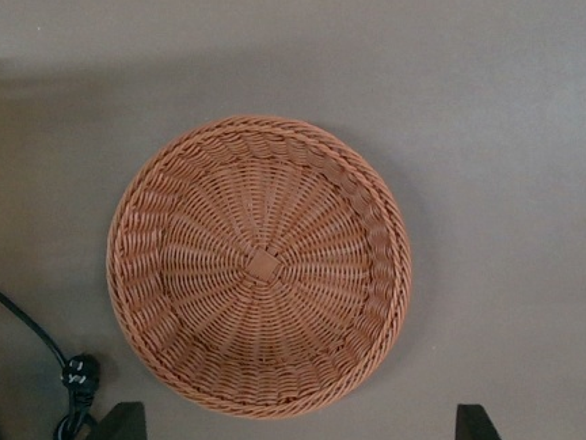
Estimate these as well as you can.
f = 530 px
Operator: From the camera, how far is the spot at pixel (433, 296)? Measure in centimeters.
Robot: 54.1 cm.
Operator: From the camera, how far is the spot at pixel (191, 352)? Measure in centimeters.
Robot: 55.3 cm.
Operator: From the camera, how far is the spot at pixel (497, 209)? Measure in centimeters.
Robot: 52.6 cm.
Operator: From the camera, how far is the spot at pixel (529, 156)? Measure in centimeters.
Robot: 51.7 cm.
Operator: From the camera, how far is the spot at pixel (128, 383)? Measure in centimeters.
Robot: 59.1 cm.
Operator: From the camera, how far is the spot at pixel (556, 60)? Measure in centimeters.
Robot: 50.7 cm.
